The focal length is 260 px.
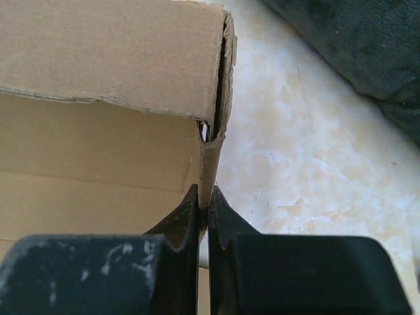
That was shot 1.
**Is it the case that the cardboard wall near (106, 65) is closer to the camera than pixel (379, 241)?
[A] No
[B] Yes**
B

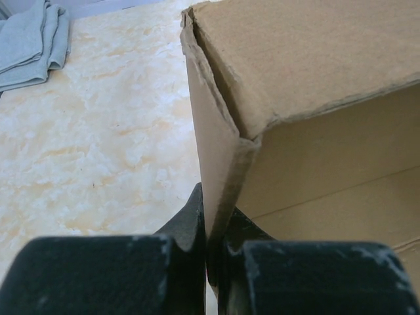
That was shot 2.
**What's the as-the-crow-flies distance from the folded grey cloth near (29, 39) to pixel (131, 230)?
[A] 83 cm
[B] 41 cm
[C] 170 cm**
B

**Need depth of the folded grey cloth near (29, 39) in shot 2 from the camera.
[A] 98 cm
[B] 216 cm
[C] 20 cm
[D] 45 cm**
D

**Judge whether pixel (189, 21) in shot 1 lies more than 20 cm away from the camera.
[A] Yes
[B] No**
B

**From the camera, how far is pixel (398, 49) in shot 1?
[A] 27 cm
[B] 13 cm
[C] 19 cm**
C

